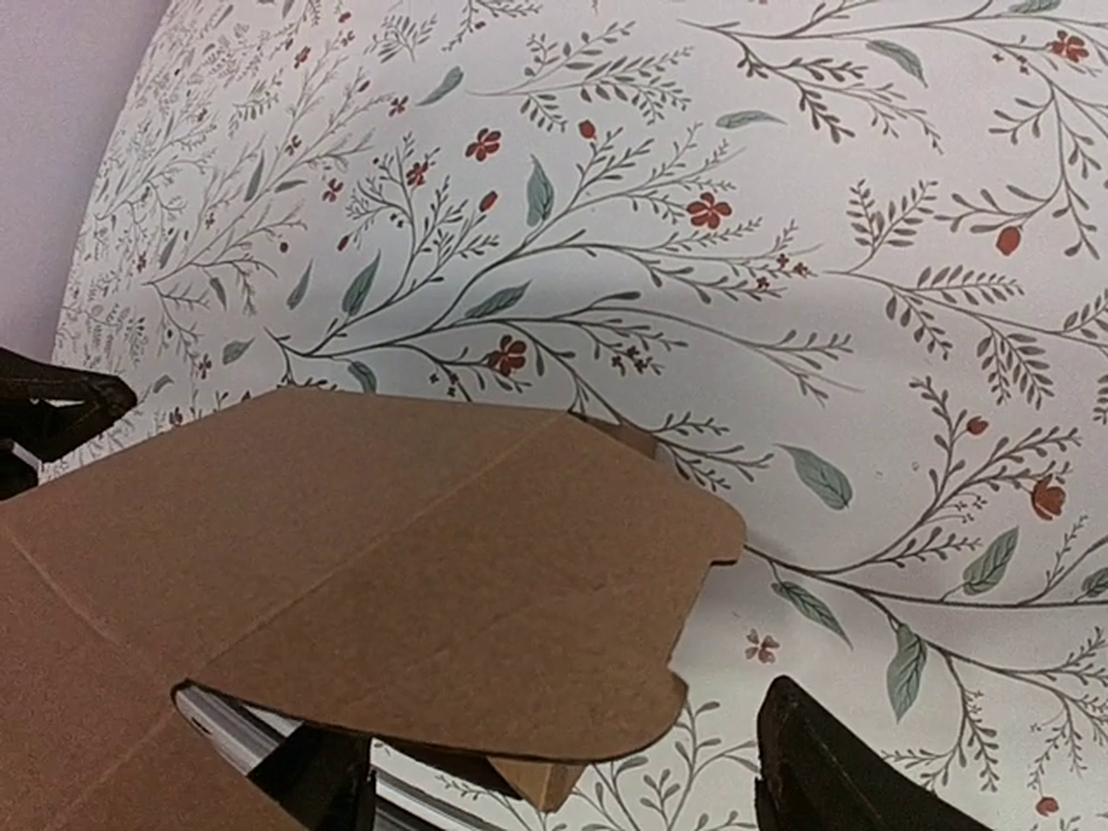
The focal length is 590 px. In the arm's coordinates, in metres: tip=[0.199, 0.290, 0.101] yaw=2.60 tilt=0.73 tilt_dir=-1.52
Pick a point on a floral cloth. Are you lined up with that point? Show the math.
Floral cloth: at (790, 238)
Going straight down, the gripper lands at: (694, 616)
Error right in the image ≈ 0.040 m
Error up in the image ≈ 0.118 m
Image right, in the arm's axes = (cos(yaw), sin(yaw)) = (cos(2.60), sin(2.60)) = (-0.857, 0.516)
Image up, in the arm's axes = (-sin(yaw), cos(yaw)) = (-0.516, -0.857)
Move = error right * image right + error up * image up = 0.040 * (-0.857, 0.516) + 0.118 * (-0.516, -0.857) = (-0.095, -0.080) m
New position = tip + move = (0.199, 0.290) + (-0.095, -0.080) = (0.104, 0.210) m
Length of the move = sqrt((-0.095)^2 + (-0.080)^2) = 0.124 m
Lined up (within 0.02 m)? 0.124 >= 0.02, so no
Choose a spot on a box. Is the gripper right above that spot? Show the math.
Box: at (459, 584)
Going straight down, the gripper lands at: (694, 616)
Error right in the image ≈ -0.003 m
Error up in the image ≈ 0.028 m
Image right, in the arm's axes = (cos(yaw), sin(yaw)) = (cos(2.60), sin(2.60)) = (-0.857, 0.516)
Image up, in the arm's axes = (-sin(yaw), cos(yaw)) = (-0.516, -0.857)
Move = error right * image right + error up * image up = -0.003 * (-0.857, 0.516) + 0.028 * (-0.516, -0.857) = (-0.012, -0.026) m
New position = tip + move = (0.199, 0.290) + (-0.012, -0.026) = (0.187, 0.264) m
Length of the move = sqrt((-0.012)^2 + (-0.026)^2) = 0.029 m
Lined up (within 0.02 m)? 0.029 >= 0.02, so no
